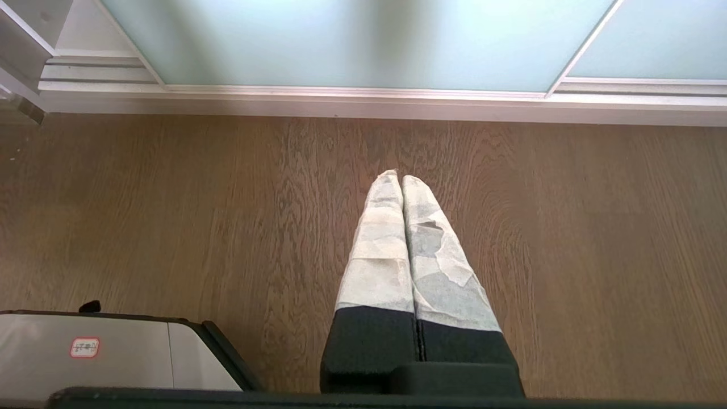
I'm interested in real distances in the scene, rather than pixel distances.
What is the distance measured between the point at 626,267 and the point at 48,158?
1.253 m

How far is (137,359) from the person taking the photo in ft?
1.421

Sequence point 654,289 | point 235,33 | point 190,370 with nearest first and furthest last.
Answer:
point 190,370, point 235,33, point 654,289

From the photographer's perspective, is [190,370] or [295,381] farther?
[295,381]

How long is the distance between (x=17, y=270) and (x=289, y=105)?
2.080 ft

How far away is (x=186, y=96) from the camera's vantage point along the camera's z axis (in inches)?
30.97

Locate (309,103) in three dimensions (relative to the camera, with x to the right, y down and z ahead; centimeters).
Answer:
(-13.0, -22.8, 80.6)

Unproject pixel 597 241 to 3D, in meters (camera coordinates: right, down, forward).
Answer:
(0.478, 0.071, 0.765)

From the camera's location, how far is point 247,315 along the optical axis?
695 mm

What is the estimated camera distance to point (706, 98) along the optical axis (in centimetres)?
77.7

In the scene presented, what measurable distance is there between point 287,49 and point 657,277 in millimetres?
857

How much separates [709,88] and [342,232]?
81.1cm

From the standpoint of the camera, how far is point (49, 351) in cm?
43.2

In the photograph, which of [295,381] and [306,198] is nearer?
[295,381]

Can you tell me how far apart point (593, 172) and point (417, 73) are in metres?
0.452

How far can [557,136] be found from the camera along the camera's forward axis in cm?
83.7

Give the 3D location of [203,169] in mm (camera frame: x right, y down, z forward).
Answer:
(-360, -81, 794)

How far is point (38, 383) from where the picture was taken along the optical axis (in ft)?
1.387

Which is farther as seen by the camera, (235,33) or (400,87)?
(400,87)

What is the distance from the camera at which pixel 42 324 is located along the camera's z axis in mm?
439

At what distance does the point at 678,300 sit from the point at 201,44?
1.042 m

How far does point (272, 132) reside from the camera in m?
0.829

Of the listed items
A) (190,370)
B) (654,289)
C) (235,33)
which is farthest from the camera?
(654,289)
